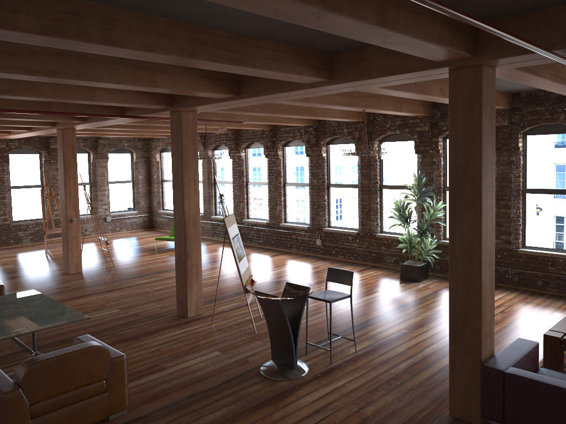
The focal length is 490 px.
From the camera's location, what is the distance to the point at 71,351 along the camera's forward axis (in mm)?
4190

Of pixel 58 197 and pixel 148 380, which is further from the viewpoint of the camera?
pixel 58 197

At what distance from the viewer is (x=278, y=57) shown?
4.41 meters

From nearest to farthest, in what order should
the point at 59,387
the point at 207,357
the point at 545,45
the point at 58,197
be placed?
the point at 545,45
the point at 59,387
the point at 207,357
the point at 58,197

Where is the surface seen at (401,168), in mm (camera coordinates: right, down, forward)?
(2476, -447, 10274)

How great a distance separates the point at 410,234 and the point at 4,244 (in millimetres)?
11261

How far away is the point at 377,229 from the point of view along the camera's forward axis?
1063 centimetres

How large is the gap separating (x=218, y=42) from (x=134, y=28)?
2.41ft

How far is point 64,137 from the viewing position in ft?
33.7

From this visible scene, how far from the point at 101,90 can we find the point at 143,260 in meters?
6.25

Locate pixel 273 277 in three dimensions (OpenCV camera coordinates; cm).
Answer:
(-18, 176, 970)

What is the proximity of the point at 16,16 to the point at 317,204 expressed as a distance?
9.24 meters

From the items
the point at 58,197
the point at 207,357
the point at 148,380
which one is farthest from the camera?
the point at 58,197

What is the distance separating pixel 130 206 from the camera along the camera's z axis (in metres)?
16.8

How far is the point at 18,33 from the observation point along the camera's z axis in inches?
116

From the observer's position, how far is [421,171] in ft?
29.4

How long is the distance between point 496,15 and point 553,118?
511 centimetres

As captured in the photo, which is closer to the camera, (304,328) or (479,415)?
(479,415)

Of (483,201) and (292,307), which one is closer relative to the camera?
(483,201)

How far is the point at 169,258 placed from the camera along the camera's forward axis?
11.9 metres

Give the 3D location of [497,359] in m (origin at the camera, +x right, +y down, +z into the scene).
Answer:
(1.83, 1.45, 4.16)

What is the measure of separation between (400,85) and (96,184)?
40.7 ft

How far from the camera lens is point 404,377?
5.18 m
